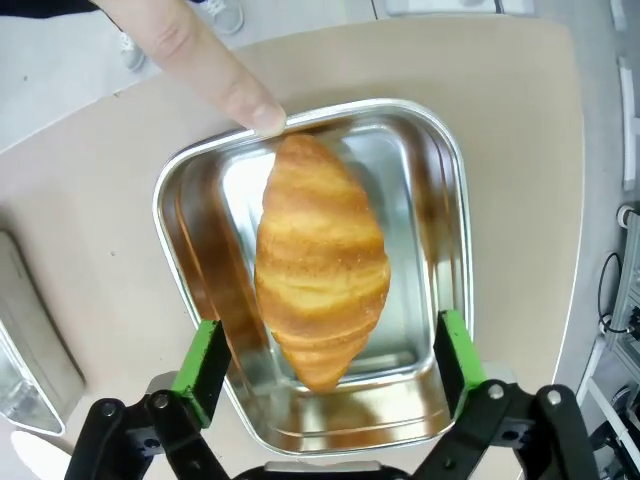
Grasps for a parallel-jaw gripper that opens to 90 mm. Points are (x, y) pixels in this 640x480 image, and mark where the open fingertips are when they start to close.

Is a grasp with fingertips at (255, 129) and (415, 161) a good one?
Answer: No

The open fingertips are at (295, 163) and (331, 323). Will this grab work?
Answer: No

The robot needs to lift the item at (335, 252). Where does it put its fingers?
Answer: [[240, 272], [404, 279]]

